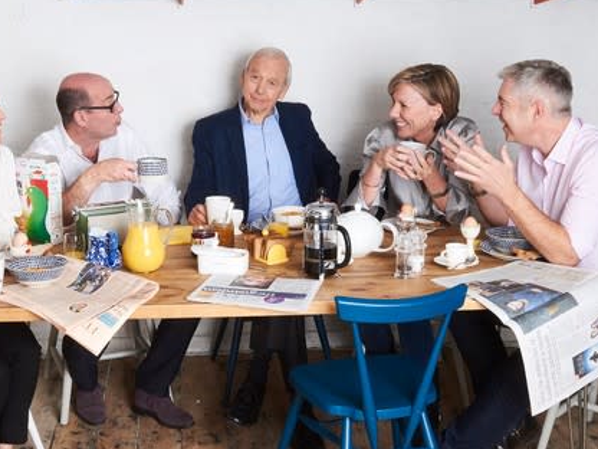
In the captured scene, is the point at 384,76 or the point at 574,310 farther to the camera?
the point at 384,76

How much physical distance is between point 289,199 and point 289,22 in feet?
2.19

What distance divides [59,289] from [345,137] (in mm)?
1759

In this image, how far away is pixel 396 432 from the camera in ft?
8.80

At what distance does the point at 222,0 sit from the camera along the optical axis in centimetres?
363

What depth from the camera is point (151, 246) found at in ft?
7.89

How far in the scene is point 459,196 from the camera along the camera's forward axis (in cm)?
310

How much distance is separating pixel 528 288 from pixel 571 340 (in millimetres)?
154

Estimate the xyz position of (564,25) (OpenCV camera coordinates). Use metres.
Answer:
(1.01, -0.76, 3.79)

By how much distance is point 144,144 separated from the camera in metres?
3.48

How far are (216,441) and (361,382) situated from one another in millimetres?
956

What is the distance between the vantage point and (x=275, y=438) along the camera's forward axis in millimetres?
3097

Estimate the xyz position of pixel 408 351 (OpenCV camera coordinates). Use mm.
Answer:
(304, 352, 2723)

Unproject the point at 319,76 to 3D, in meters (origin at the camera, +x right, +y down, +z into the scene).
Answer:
(0.08, -0.56, 3.74)

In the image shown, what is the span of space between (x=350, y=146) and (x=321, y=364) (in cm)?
137

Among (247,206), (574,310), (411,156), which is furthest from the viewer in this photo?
(247,206)

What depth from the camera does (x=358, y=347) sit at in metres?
2.22

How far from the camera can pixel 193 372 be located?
12.1ft

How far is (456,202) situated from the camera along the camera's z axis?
3.09 m

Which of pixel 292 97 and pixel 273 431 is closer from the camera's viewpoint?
pixel 273 431

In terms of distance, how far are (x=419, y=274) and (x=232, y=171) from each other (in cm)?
123

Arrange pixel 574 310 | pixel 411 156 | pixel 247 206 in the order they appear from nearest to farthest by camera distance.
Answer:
pixel 574 310 → pixel 411 156 → pixel 247 206
